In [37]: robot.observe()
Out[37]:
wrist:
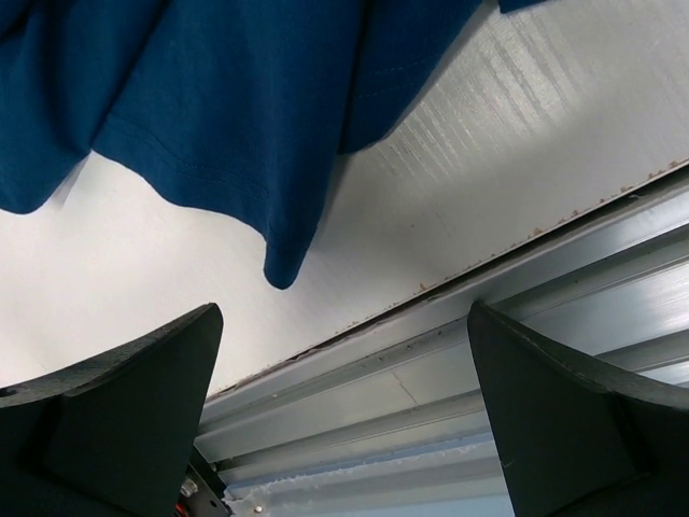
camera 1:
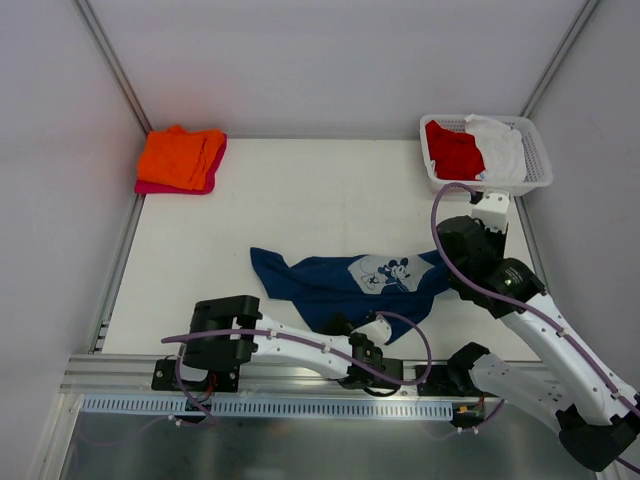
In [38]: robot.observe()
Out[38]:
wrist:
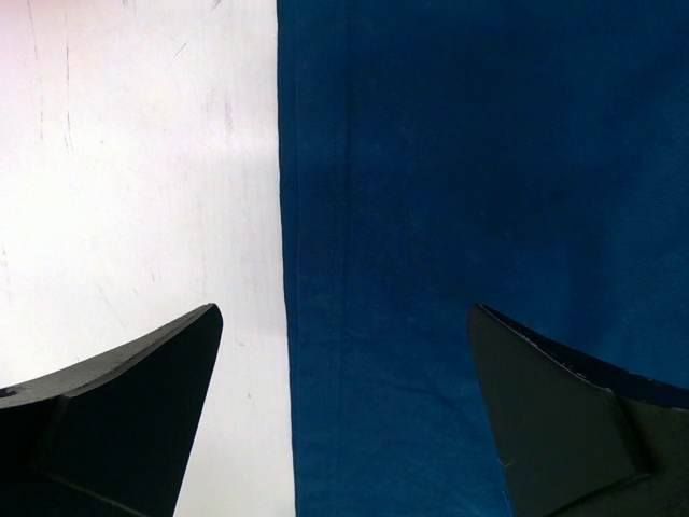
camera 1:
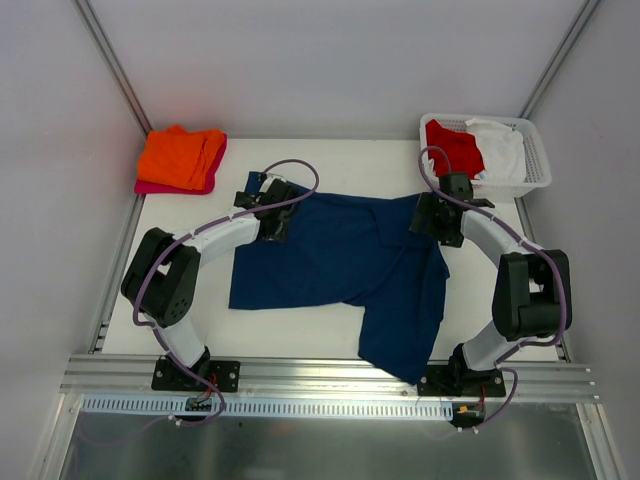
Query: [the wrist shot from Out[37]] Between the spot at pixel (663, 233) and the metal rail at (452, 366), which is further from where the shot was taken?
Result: The metal rail at (452, 366)
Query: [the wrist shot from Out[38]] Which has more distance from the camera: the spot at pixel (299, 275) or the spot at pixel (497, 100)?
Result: The spot at pixel (299, 275)
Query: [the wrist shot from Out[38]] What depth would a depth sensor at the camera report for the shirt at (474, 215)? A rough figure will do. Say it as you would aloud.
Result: Eighteen centimetres
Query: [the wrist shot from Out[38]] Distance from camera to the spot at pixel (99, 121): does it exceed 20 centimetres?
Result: Yes
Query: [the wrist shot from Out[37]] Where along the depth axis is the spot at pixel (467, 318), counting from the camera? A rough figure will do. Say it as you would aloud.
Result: Fifteen centimetres
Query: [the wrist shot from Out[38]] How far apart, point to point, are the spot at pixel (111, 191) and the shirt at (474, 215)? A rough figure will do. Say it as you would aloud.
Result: Twenty-two centimetres
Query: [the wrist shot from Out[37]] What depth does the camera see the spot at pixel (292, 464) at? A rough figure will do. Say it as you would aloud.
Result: Twenty-four centimetres
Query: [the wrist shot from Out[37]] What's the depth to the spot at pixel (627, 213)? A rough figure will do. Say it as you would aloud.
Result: Eleven centimetres
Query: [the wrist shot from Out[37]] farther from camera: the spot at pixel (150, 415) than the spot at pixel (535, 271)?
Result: No
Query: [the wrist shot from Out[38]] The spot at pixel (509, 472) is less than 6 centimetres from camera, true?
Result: No
